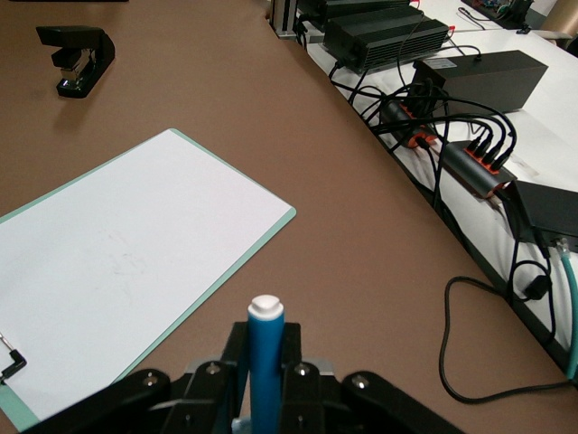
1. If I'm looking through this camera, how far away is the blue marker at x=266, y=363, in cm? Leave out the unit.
14.7
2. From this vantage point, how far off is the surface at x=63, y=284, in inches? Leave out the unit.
12.7
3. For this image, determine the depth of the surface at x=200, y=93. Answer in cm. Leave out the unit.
54.8
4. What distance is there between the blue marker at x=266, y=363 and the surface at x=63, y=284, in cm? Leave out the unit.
26.7
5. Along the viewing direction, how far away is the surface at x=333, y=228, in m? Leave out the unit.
0.408
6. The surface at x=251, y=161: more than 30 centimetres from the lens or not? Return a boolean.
true
